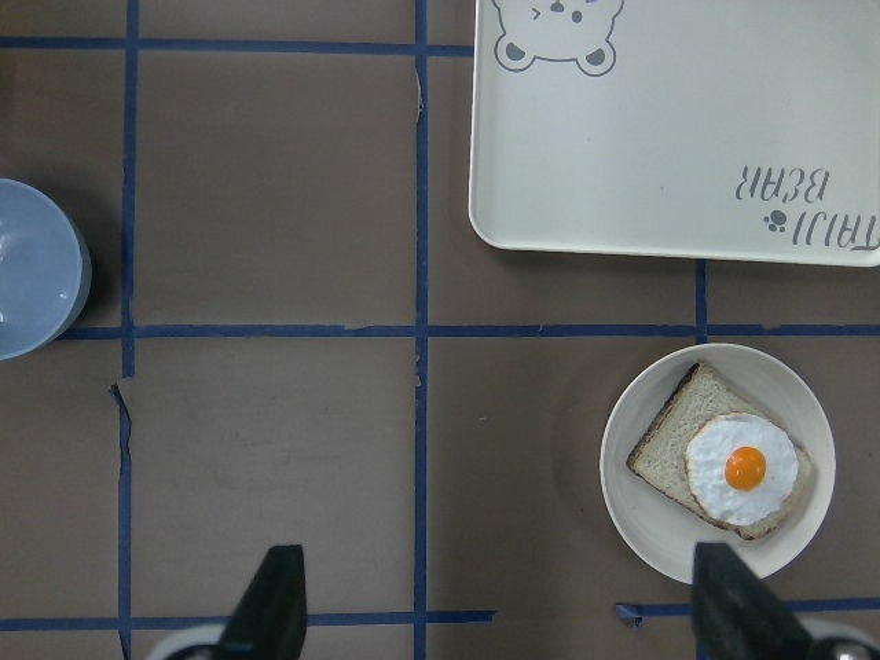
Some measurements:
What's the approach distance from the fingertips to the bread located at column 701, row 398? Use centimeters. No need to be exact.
36 cm
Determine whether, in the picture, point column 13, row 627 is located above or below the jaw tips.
Below
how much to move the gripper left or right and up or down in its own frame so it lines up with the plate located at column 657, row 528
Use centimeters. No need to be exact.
Right: 16 cm; down: 15 cm
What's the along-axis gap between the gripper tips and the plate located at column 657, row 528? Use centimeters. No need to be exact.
36 cm
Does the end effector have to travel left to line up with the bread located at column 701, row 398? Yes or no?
No
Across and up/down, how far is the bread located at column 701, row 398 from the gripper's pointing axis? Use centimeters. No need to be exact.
Right: 20 cm; down: 4 cm
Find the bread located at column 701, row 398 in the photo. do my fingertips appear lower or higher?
Lower
